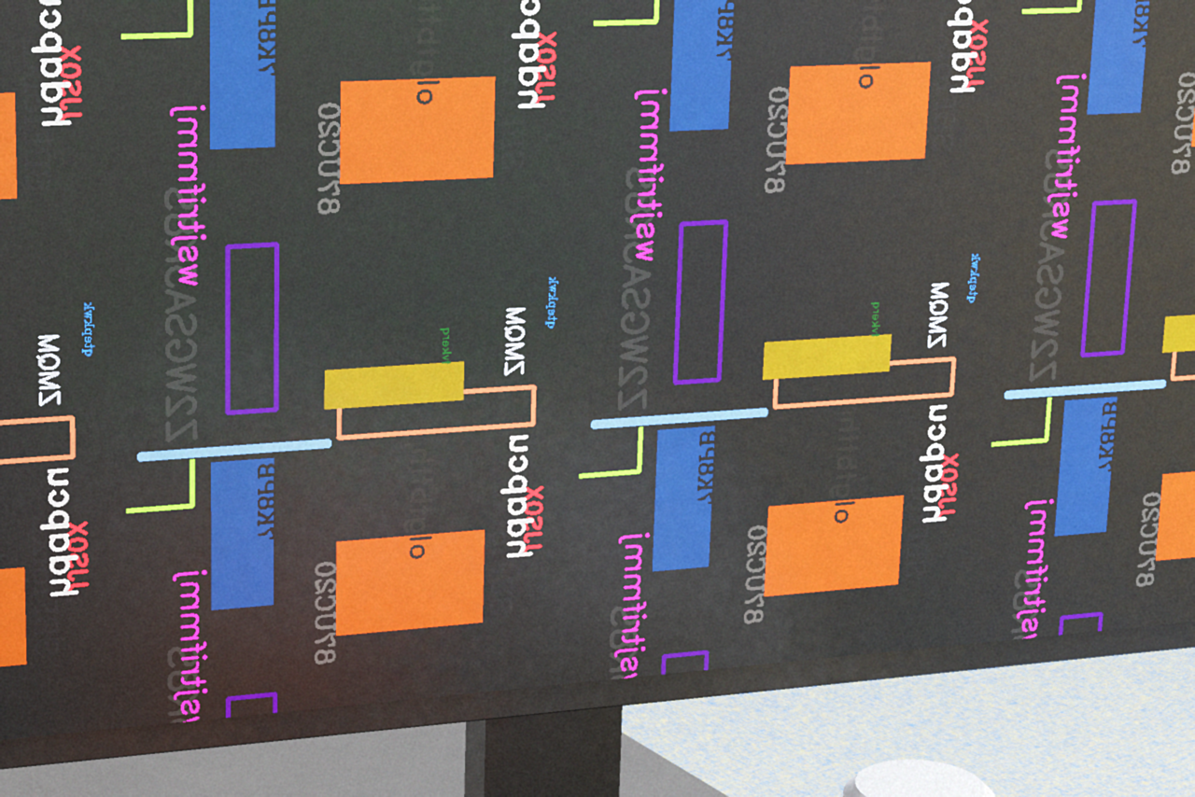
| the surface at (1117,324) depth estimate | 1.23m. |
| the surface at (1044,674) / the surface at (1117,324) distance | 2.75m. |
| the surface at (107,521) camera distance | 1.12m. |
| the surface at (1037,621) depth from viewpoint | 1.26m. |
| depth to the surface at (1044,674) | 3.94m. |
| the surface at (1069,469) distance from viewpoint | 1.24m. |
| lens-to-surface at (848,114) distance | 1.17m. |
